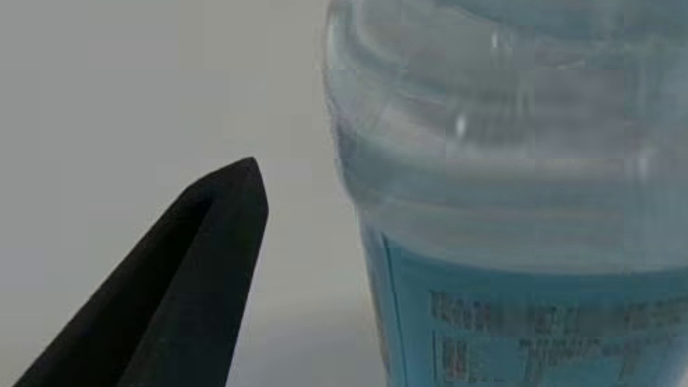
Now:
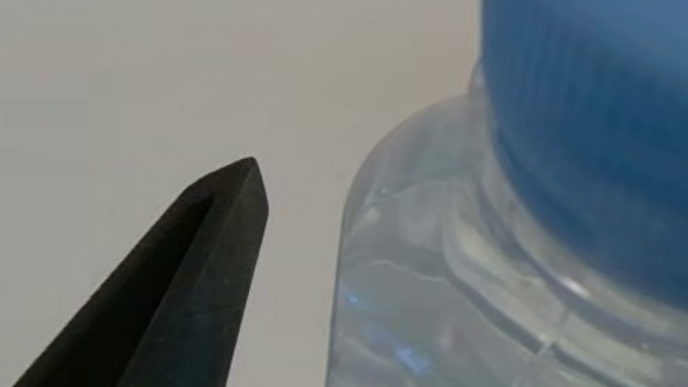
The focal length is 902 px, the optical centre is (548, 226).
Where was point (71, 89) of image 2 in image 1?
out of view
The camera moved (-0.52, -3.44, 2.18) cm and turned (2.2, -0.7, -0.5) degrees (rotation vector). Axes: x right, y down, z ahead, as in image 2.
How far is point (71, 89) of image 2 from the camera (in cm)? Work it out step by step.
In image 1: out of view, so can't triangulate
Depth ≈ 25.3 cm
